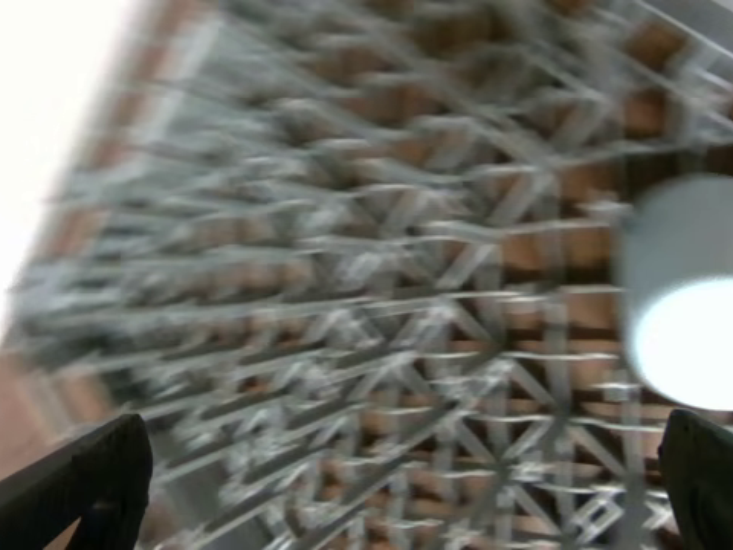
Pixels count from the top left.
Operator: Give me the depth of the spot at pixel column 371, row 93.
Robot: Roughly 13.3 inches from the viewpoint.
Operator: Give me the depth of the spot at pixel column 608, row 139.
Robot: Roughly 10.2 inches from the viewpoint.
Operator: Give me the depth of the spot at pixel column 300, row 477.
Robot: Roughly 15.4 inches from the viewpoint.
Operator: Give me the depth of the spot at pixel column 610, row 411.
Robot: Roughly 10.4 inches from the viewpoint.
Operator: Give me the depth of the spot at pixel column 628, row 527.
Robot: Roughly 10.0 inches from the viewpoint.
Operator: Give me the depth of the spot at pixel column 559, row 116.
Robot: Roughly 10.6 inches from the viewpoint.
